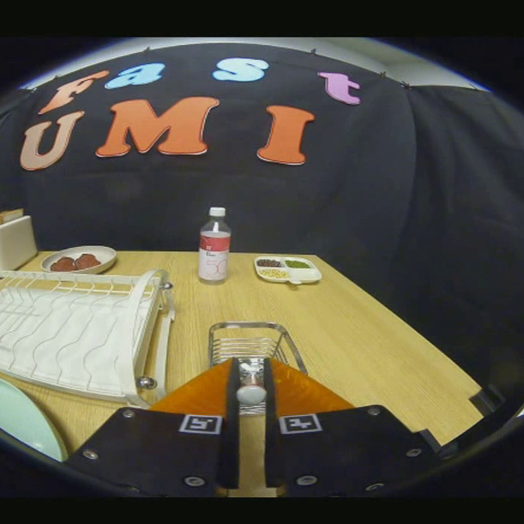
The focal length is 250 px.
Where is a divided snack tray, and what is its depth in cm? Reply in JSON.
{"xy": [287, 269], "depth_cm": 56.7}
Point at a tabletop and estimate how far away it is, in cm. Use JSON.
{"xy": [358, 335], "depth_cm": 35.2}
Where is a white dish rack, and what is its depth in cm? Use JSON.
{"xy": [50, 328], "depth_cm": 28.4}
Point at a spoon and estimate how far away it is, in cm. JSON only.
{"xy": [252, 391], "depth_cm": 10.5}
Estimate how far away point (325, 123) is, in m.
0.602
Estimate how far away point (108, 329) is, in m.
0.310
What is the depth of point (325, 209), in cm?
72.6
